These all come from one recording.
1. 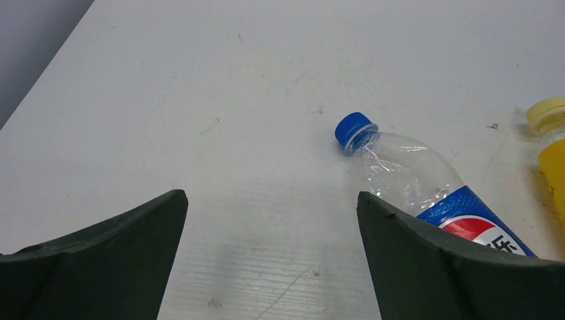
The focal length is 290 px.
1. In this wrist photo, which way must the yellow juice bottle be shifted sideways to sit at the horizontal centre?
left
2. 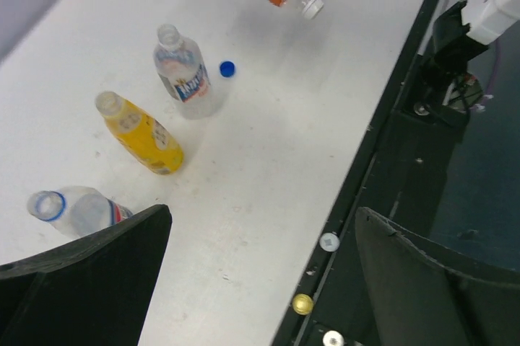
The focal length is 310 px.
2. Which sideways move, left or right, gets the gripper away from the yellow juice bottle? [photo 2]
right
